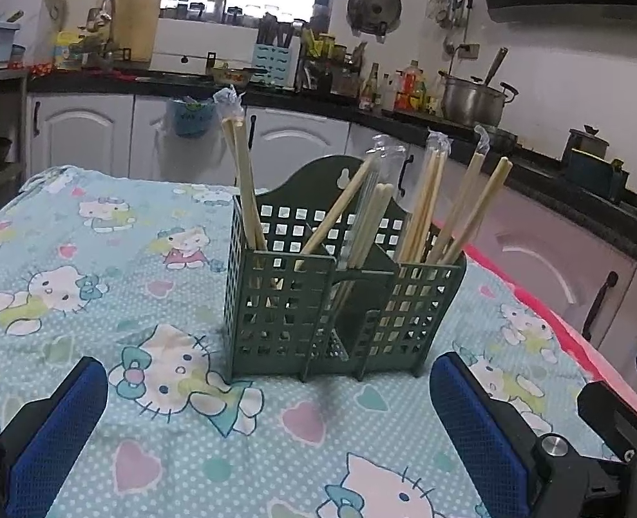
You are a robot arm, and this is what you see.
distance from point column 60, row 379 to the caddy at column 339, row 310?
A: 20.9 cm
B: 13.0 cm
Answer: A
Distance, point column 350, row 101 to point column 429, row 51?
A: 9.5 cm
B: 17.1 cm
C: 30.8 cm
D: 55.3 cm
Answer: D
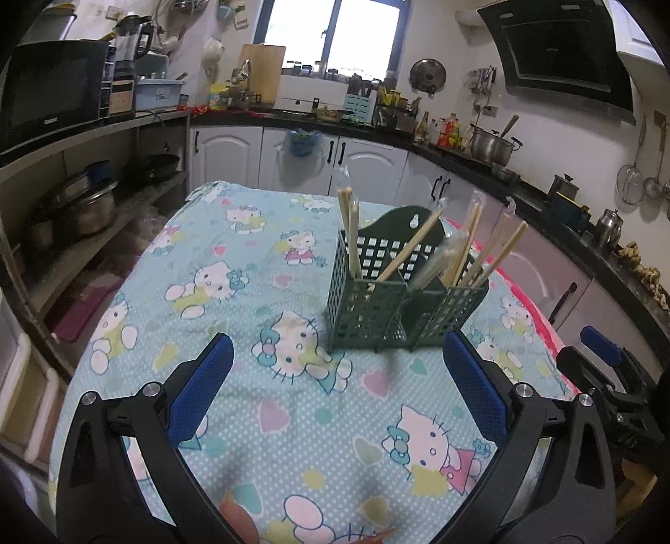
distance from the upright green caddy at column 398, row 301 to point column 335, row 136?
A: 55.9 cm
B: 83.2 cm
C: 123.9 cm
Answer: C
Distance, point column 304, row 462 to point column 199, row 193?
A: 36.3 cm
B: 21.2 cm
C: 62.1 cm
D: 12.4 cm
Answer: C
